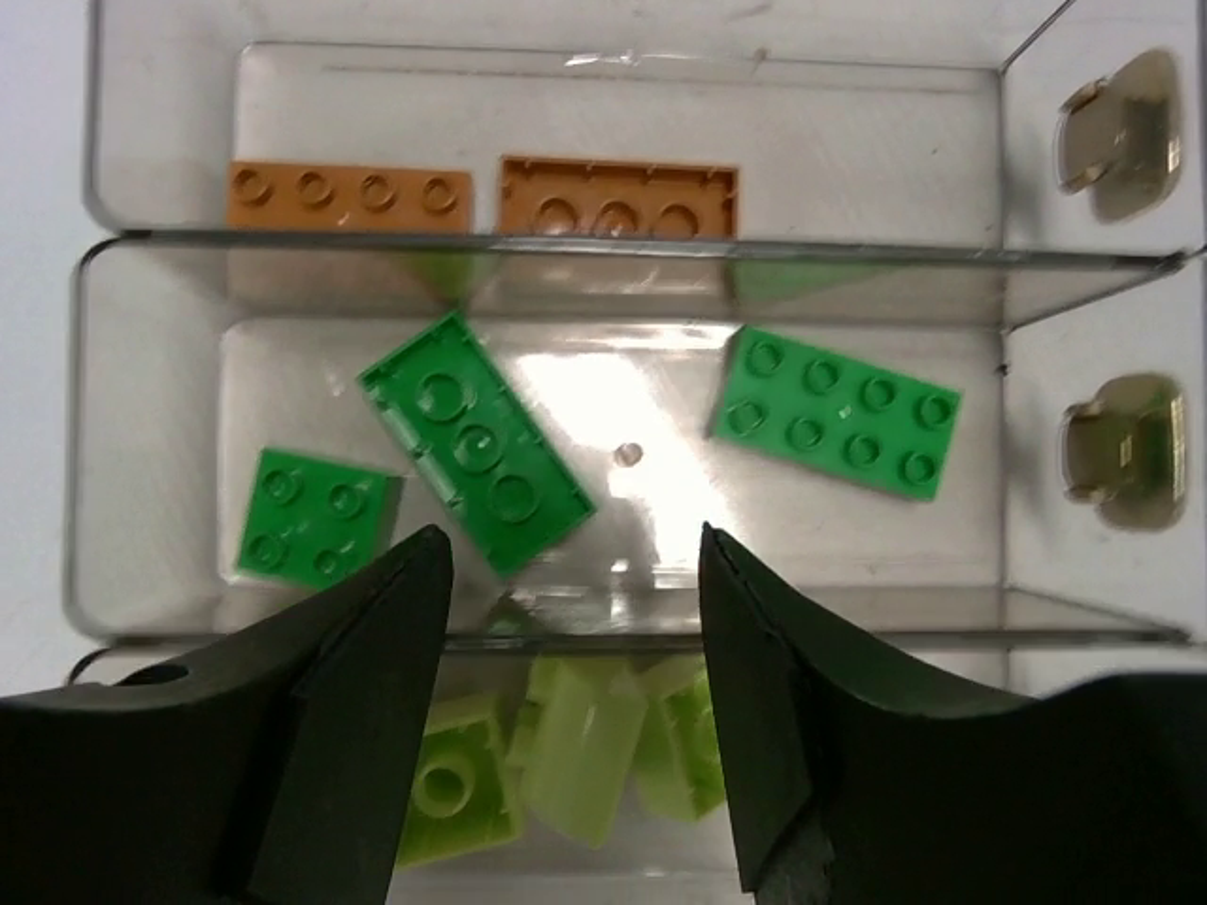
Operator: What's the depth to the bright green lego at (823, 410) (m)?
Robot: ~0.198 m
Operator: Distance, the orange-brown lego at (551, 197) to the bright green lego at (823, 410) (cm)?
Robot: ~9.2 cm
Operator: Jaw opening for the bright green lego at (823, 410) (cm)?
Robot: ~3.1 cm
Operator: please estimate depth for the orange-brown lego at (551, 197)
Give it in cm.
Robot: ~19.4 cm
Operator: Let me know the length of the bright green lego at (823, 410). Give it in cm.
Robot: ~6.2 cm
